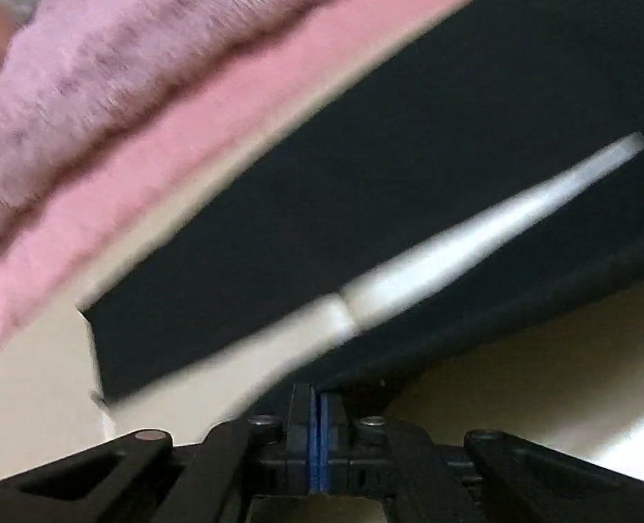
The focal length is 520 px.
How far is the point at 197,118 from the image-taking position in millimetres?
444

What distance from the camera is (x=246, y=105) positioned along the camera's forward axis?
43.4 cm

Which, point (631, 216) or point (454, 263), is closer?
point (631, 216)

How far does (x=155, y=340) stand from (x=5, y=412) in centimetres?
22.5

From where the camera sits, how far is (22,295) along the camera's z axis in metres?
0.481

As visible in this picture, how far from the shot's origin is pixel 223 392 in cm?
30.6

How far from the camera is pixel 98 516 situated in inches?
2.50

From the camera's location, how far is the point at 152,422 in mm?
323

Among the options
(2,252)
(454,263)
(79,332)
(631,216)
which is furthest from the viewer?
(2,252)

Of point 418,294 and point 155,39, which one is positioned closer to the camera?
point 418,294

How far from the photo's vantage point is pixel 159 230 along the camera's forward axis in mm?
422

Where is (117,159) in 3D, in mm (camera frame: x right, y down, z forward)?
(-194, -98, 459)

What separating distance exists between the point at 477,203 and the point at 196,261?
20.0cm

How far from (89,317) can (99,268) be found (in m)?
0.057

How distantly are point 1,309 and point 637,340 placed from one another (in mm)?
575

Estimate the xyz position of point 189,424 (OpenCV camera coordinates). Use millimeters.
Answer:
(-83, 102, 307)

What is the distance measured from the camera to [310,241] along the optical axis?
31.9cm

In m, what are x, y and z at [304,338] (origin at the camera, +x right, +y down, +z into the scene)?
(-0.010, 0.045, 0.296)

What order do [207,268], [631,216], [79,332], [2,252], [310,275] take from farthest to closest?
1. [2,252]
2. [79,332]
3. [207,268]
4. [310,275]
5. [631,216]

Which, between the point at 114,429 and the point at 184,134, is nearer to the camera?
the point at 114,429

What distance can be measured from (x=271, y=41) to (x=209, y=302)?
0.249 m

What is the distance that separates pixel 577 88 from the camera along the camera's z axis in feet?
0.884

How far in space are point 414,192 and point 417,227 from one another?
0.024m
